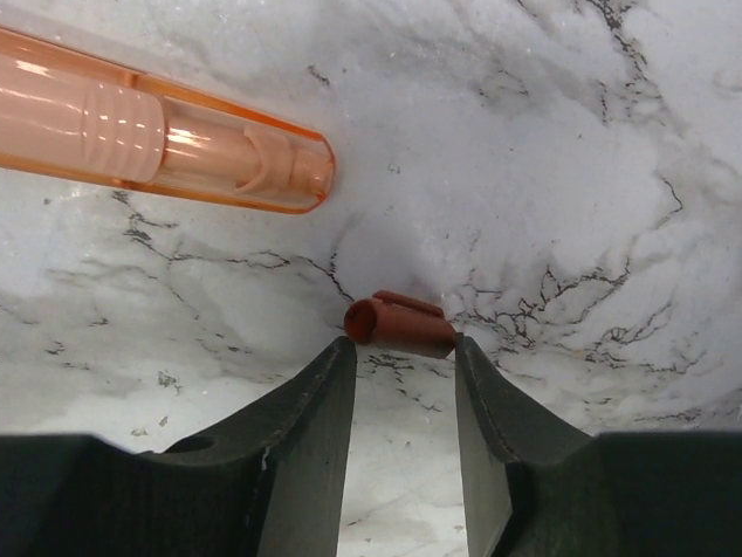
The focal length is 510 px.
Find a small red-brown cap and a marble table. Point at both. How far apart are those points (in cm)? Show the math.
Small red-brown cap: pixel (399, 322), depth ≈ 13.9 cm
Marble table: pixel (653, 171), depth ≈ 15.1 cm
Offset in the image plane ≈ 8.7 cm
Depth offset = 15.1 - 13.9 = 1.2 cm
Distance = sqrt(offset in the image plane^2 + depth offset^2) = sqrt(8.7^2 + 1.2^2) = 8.8 cm
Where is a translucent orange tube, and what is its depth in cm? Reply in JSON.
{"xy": [104, 125], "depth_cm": 10.0}
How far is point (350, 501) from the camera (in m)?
0.179
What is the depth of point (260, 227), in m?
0.130
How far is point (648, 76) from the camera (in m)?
0.138
